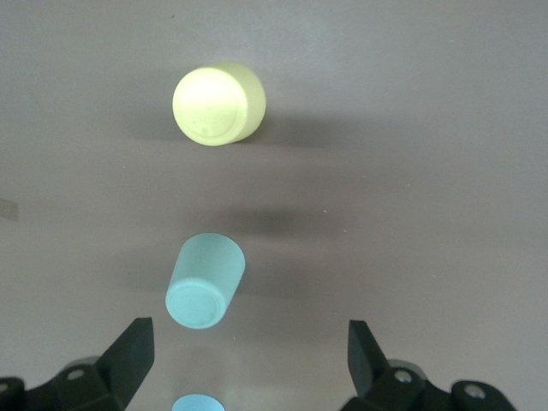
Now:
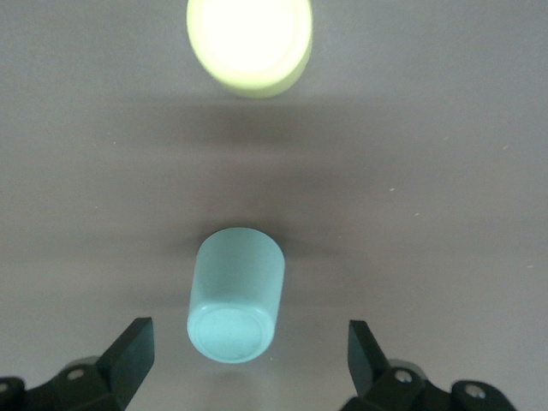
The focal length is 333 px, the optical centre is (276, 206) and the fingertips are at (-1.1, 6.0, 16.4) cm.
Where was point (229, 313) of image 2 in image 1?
[195, 291]
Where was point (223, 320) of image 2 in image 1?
[190, 296]
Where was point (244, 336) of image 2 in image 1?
[204, 309]
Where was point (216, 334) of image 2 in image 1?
[184, 305]
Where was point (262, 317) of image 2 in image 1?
[218, 296]
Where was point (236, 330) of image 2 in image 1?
[199, 304]
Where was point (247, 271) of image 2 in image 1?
[211, 263]
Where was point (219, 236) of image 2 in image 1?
[197, 238]
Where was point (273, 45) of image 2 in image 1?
[224, 121]
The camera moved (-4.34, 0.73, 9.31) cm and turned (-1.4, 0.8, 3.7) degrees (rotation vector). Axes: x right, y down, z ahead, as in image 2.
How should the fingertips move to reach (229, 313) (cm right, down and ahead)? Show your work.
Same point in image 1: (195, 291)
Lens distortion: small
Without the rotation = (195, 291) rotated by (1.4, -0.8, -3.7) degrees = (196, 288)
Shift in x = 196 - 229 = -33 px
Pixels from centre = 196 - 276 = -80 px
Depth = (focal length × move right - pixels from centre × move ahead) / shift = (333 × (-4.34) - (-80) × 9.31) / (-33) = (-1445.22 - (-744.8)) / (-33) = -700.42 / (-33) = 21.2 cm
Right of the camera = (x - centre x) × depth / focal length = (229 - 276) × 21.2 / 333 = -3.0 cm
Down from the camera = (y - centre y) × depth / focal length = (313 - 206) × 21.2 / 333 = 6.8 cm
From the fingertips = (right, down, depth) - fingertips = (-3.0, 6.8, 21.2) - (-1.1, 6.0, 16.4) = (-1.9, 0.8, 4.8) cm
Between the fingers? no
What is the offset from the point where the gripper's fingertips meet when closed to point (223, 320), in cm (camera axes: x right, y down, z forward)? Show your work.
Same point in image 1: (190, 296)
Lens distortion: small
Without the rotation = (190, 296) rotated by (1.4, -0.8, -3.7) degrees = (191, 293)
Shift in x = 191 - 223 = -32 px
Pixels from centre = 191 - 276 = -85 px
Depth = (focal length × move right - pixels from centre × move ahead) / shift = (333 × (-4.34) - (-85) × 9.31) / (-32) = (-1445.22 - (-791.35)) / (-32) = -653.87 / (-32) = 20.4 cm
Right of the camera = (x - centre x) × depth / focal length = (223 - 276) × 20.4 / 333 = -3.2 cm
Down from the camera = (y - centre y) × depth / focal length = (320 - 206) × 20.4 / 333 = 7.0 cm
From the fingertips = (right, down, depth) - fingertips = (-3.2, 7.0, 20.4) - (-1.1, 6.0, 16.4) = (-2.1, 1.0, 4.0) cm
Between the fingers? no
